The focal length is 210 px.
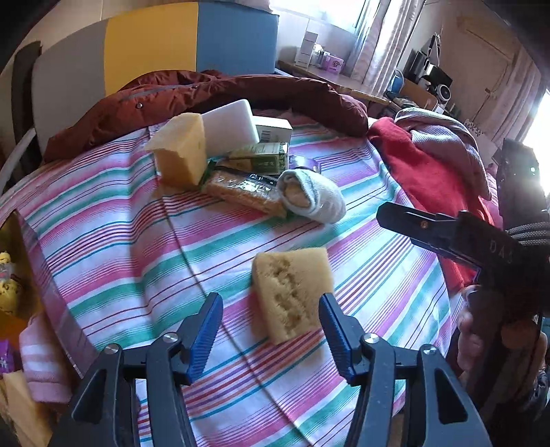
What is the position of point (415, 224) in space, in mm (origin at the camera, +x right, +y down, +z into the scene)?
(89, -10, 107)

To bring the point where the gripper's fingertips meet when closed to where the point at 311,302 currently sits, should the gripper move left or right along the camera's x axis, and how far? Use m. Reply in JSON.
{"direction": "right", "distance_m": 0.031}

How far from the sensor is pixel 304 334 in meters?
0.166

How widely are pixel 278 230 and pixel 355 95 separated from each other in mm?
986

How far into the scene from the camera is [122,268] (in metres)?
0.168

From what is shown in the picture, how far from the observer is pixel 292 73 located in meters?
0.891

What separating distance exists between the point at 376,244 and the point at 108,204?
1.116 ft

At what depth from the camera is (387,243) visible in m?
0.253

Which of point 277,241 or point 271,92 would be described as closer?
point 277,241

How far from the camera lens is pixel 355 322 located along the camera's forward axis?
8.9 centimetres

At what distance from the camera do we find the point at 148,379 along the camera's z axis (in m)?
0.051

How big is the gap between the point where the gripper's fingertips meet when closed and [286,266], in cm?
3.8

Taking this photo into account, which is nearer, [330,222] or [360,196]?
[330,222]

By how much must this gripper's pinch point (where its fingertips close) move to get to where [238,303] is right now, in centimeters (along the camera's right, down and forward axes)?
(-2.6, 1.8, 4.0)

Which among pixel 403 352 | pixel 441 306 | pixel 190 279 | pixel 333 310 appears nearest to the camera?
pixel 403 352

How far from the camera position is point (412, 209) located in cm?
11.4

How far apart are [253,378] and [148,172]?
0.854 feet

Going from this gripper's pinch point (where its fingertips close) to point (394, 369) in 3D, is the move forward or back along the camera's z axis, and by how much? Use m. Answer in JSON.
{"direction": "back", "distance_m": 0.076}

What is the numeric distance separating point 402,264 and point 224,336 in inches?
9.01

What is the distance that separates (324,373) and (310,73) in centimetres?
117.4

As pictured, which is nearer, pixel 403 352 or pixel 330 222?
pixel 403 352

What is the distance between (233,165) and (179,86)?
0.249 metres

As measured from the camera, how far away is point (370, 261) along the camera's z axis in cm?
22.9

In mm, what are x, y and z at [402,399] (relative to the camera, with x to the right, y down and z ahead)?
(133, 159, 136)

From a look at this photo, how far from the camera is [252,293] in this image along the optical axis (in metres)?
0.179

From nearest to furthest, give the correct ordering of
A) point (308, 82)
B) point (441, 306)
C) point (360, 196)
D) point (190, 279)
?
point (190, 279)
point (441, 306)
point (360, 196)
point (308, 82)

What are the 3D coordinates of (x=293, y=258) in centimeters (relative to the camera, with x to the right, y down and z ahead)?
(1.9, 1.4, 16.6)
